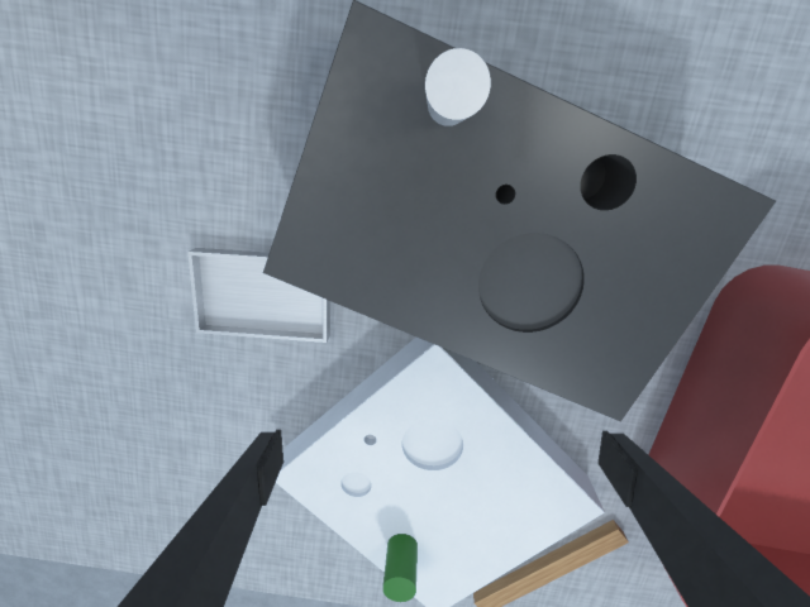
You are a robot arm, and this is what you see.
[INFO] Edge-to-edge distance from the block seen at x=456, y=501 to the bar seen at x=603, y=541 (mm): 32
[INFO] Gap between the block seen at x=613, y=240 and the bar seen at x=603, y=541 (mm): 135
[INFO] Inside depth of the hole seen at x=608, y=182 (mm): 34
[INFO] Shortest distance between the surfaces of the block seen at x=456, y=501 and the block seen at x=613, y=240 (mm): 16
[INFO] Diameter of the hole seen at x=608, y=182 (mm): 21
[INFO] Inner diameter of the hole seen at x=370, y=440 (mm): 8
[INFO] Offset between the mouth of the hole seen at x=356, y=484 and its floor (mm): 4
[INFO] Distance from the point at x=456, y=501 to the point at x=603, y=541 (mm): 119
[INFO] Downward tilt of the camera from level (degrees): 70
